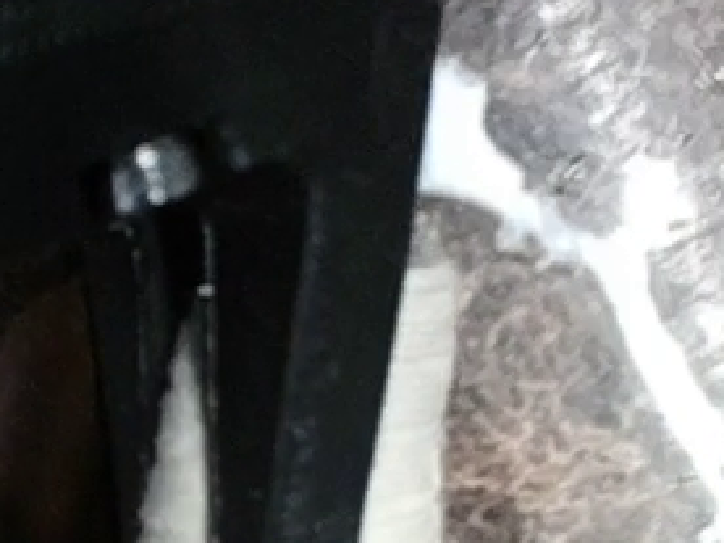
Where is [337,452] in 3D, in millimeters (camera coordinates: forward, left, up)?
(68, 2, -14)

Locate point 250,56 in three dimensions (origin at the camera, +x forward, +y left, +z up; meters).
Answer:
(0.055, 0.007, 0.013)

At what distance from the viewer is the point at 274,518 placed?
2.61 inches

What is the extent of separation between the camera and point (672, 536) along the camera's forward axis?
0.336ft

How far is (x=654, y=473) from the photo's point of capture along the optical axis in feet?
0.340

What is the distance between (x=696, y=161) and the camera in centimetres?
11.0

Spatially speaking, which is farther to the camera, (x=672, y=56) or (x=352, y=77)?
(x=672, y=56)

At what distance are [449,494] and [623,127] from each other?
5.0 centimetres

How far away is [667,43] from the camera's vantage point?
11.3 centimetres

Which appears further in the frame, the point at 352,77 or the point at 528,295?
the point at 528,295

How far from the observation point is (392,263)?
67 mm

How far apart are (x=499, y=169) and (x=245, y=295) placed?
5.4 centimetres

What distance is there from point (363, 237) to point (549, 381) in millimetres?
50

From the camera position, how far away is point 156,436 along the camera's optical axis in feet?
0.251

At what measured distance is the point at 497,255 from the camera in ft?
0.358

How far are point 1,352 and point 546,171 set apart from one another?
2.81 inches

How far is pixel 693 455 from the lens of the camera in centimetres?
10.4

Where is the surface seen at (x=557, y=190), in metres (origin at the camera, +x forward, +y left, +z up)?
(0.110, -0.024, 0.010)

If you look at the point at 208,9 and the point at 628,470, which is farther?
the point at 628,470
